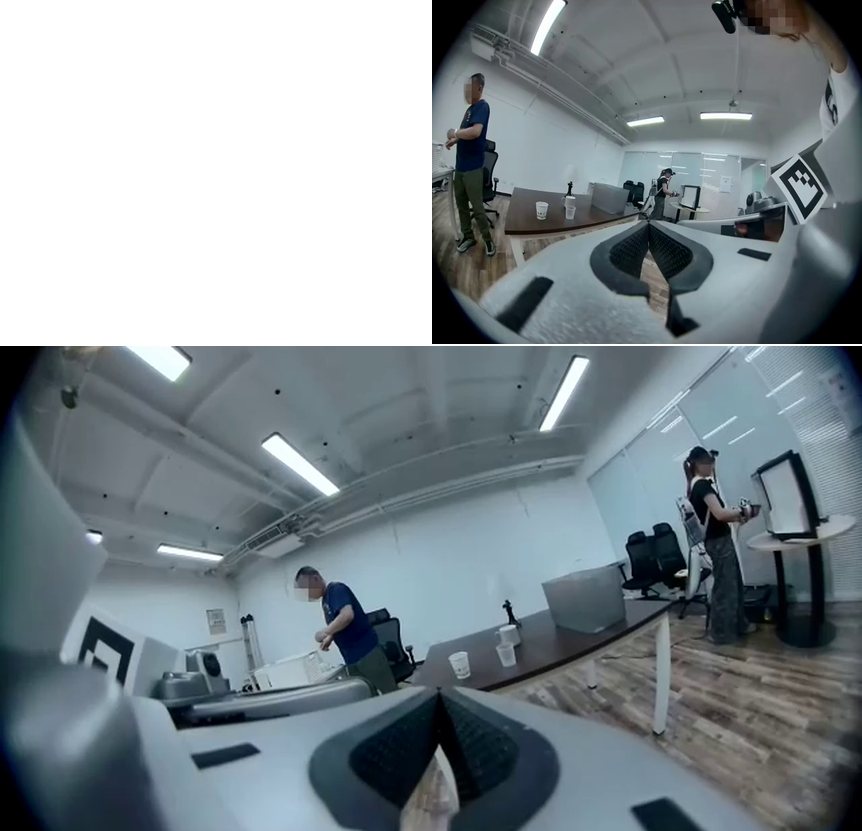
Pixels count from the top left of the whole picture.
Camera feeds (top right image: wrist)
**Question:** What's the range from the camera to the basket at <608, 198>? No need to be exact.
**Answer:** About 0.88 m.

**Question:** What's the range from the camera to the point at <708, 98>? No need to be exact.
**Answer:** About 2.10 m.

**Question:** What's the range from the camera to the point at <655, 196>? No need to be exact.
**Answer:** About 2.22 m.

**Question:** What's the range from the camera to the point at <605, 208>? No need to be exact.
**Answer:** About 0.88 m.

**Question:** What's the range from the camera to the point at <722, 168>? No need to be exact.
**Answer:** About 2.60 m.

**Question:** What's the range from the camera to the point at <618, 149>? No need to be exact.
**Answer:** About 4.42 m.

